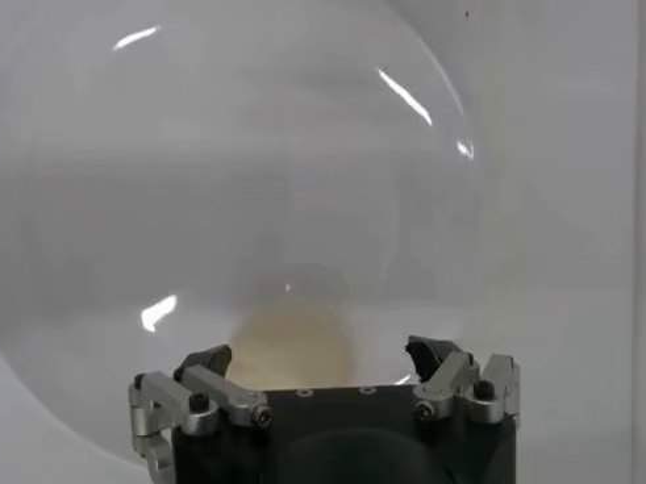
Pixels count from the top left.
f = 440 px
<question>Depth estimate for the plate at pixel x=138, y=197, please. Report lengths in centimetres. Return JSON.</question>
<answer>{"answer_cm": 26}</answer>
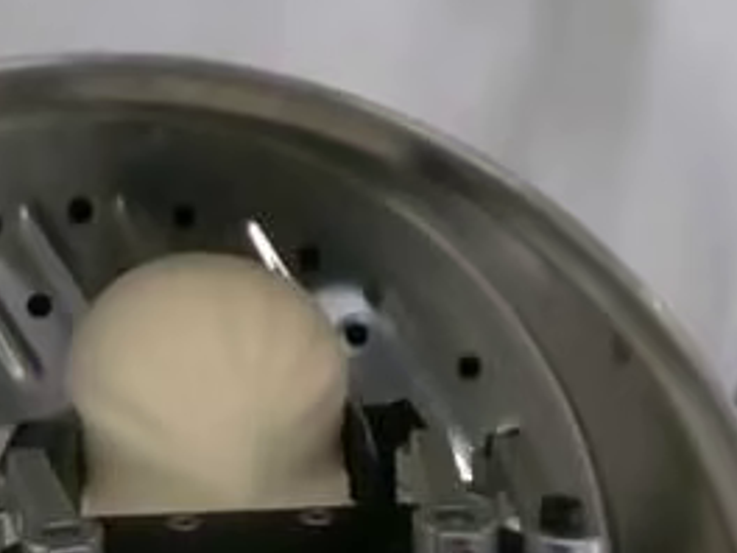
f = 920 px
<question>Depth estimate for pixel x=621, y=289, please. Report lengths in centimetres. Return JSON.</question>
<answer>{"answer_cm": 19}</answer>
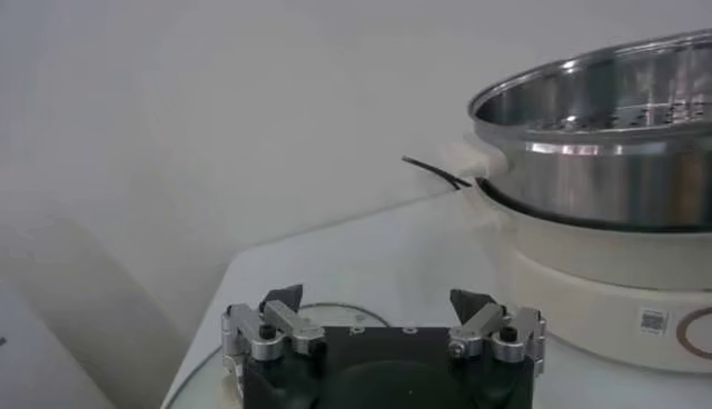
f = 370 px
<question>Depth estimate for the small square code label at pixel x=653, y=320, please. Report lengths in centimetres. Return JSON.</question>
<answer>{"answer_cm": 28}</answer>
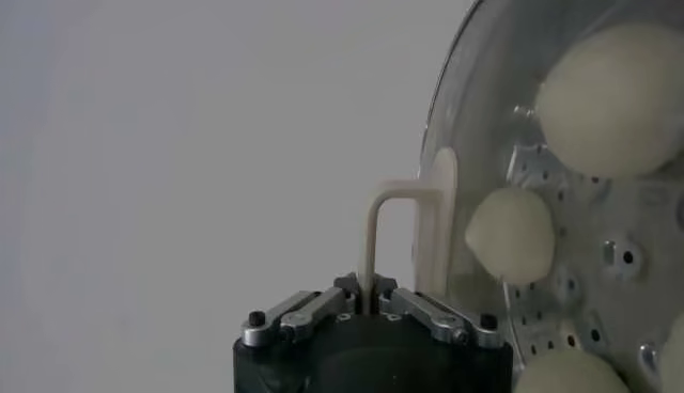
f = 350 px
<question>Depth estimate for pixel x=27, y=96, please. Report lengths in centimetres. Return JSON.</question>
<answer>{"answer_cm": 49}</answer>
